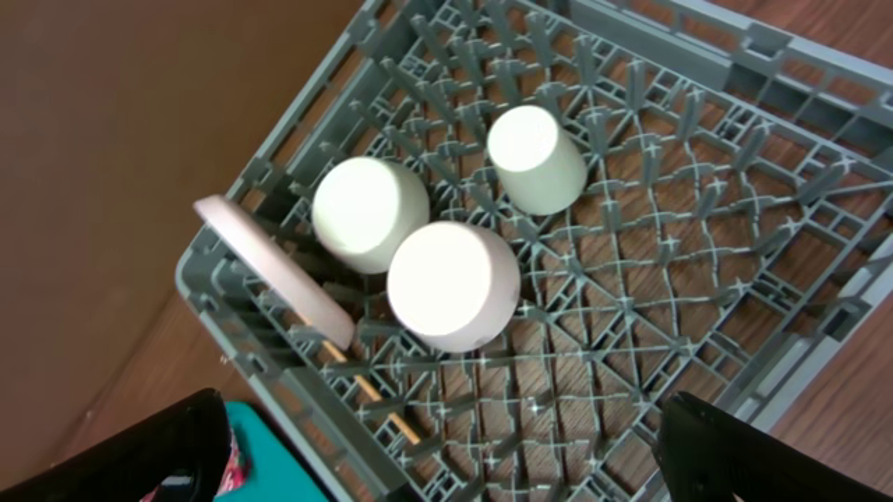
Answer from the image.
The lateral move that lines the hand up with the plate at (272, 272) is 0.124 meters left.
As far as I can tell, the plate at (272, 272) is 0.325 meters from the camera.
Measured left/right from the fingertips, the bowls at (452, 283) sit 0.006 meters right.
The fingertips would draw level with the cup at (537, 158) after a forward move of 0.273 meters.
Centering the tool tip on the cup at (537, 158) calls for a sideways translation of 0.071 meters right.
The distance between the lens and the bowls at (452, 283) is 0.370 meters.
